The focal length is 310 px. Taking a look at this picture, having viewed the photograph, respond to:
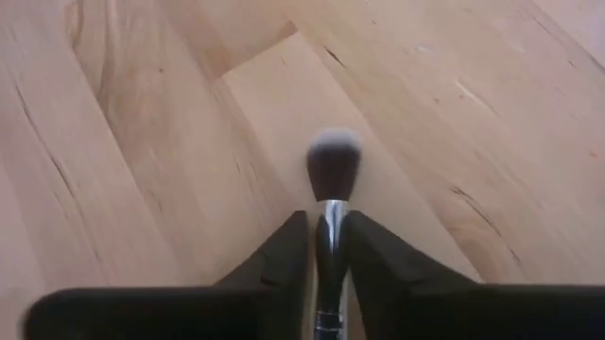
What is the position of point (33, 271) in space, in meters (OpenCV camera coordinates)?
(-0.102, 0.038, 0.117)

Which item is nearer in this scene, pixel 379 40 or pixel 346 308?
pixel 346 308

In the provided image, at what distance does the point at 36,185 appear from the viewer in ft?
0.414

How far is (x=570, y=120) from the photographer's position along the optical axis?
117mm

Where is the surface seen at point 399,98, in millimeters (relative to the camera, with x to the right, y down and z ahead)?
(40, -30, 124)

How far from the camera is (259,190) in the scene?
0.390 feet

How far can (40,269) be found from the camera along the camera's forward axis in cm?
11.7

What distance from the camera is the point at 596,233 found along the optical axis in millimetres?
106

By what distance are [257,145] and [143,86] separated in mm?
60

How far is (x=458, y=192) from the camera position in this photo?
4.45 inches

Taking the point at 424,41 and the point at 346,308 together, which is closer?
the point at 346,308

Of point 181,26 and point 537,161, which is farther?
point 181,26

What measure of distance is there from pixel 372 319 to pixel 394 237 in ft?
0.071

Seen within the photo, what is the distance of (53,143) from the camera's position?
0.429ft

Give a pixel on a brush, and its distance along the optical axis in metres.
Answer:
[333,175], 0.109 metres

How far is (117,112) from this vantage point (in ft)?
0.433

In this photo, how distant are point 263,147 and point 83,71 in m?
0.093

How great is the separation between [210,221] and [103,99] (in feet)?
0.246
